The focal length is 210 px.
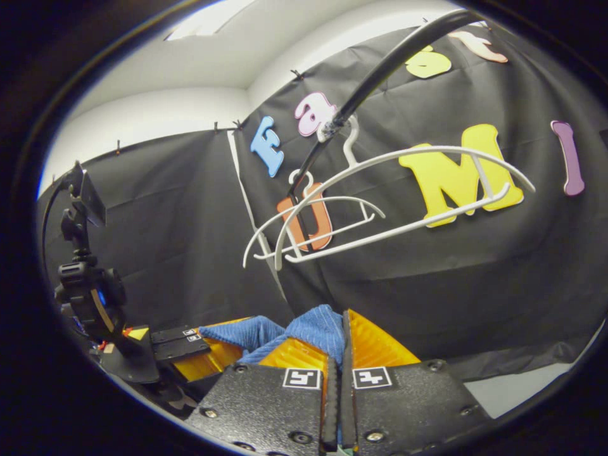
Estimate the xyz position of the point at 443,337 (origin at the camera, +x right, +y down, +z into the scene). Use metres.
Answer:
(0.564, 0.533, 0.578)

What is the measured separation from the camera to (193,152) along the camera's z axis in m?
1.026

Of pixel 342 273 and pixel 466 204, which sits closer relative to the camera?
pixel 466 204

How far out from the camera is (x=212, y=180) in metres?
1.065

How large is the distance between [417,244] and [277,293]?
812 millimetres

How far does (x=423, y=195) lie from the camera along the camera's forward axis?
55.3cm

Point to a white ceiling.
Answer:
(183,82)

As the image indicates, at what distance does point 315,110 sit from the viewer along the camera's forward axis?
2.533 feet

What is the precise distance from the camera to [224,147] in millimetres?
1137

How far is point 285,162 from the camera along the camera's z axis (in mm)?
952

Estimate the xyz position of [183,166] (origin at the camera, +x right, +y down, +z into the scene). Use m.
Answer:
(-0.726, -0.404, 0.995)

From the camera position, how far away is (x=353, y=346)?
8.4 centimetres

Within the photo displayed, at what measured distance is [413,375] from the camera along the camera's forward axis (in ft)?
0.152

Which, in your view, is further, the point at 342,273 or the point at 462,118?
the point at 342,273

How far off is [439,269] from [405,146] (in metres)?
0.492

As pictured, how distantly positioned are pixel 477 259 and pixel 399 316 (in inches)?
16.46

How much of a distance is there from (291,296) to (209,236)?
59.6 centimetres

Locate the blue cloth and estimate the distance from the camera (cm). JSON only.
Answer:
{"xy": [310, 329], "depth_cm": 10.2}

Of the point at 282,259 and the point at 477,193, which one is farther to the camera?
the point at 282,259
